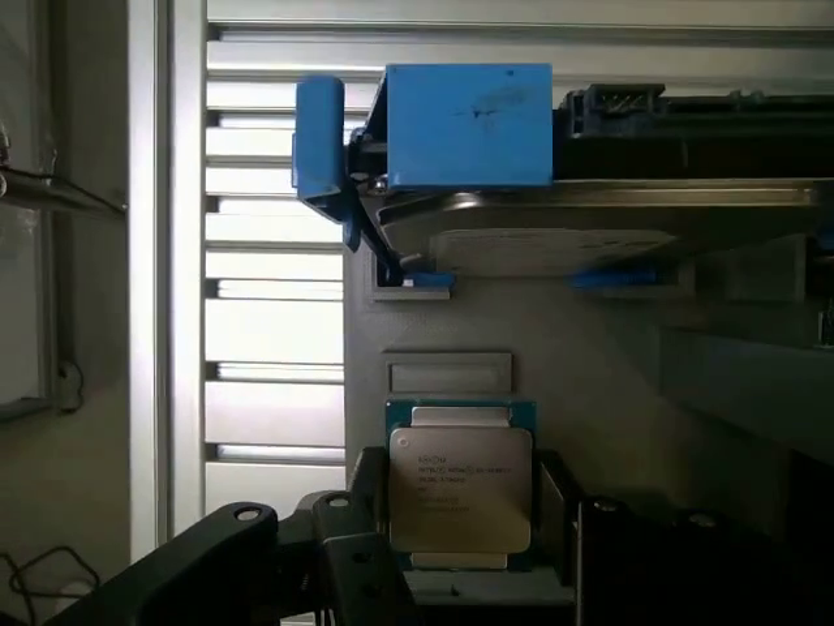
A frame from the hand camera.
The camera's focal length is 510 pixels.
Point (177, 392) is 0 cm above the work surface.
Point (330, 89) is 16 cm above the work surface.
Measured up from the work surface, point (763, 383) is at 7 cm.
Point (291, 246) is 0 cm above the work surface.
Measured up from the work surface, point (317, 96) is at 16 cm.
